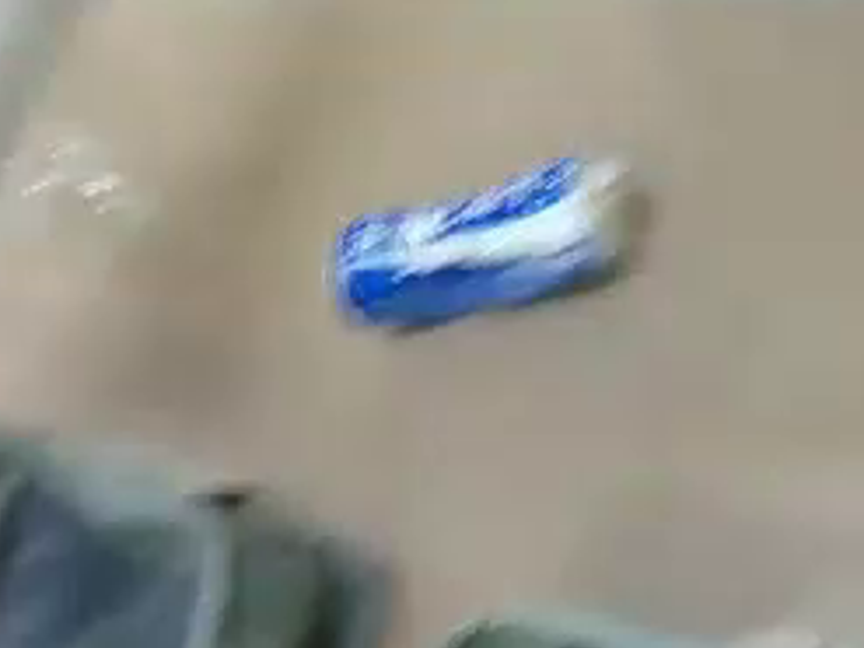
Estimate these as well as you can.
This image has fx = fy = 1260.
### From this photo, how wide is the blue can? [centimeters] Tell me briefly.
Around 5.2 cm, I'd say.

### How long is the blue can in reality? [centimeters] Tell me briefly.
Estimated 14.2 cm.

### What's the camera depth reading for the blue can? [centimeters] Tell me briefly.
54.0 cm from the camera.

